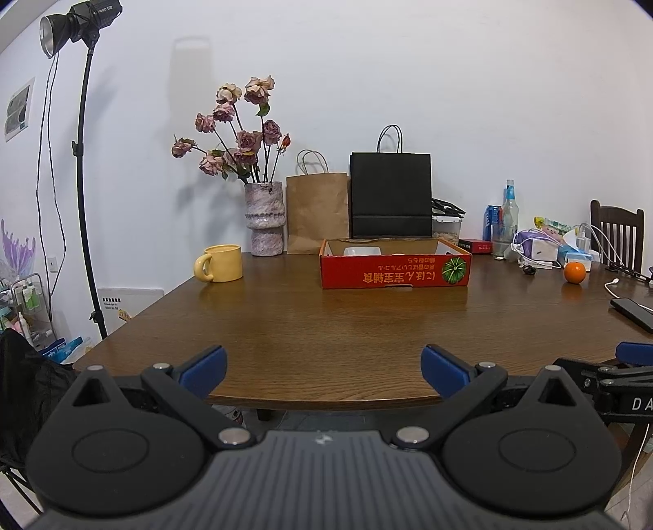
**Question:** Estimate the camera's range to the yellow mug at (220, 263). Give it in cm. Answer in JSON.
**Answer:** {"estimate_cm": 69.1}

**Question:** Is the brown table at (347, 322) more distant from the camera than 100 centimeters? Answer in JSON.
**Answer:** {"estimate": false}

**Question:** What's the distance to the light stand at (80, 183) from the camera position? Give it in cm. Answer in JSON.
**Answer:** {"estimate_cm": 71.4}

